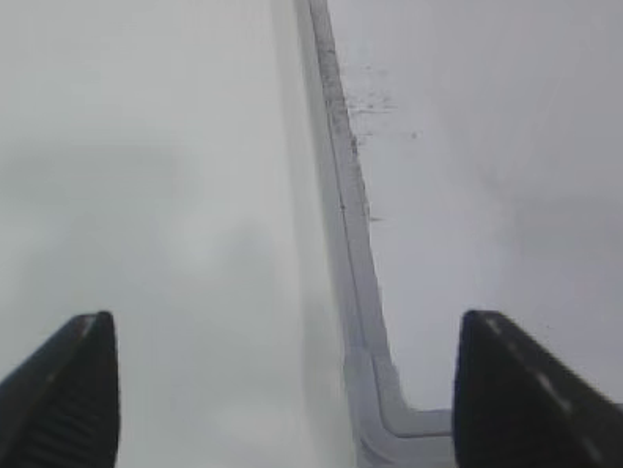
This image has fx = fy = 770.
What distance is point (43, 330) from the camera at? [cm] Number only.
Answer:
33.7
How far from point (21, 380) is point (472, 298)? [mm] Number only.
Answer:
276
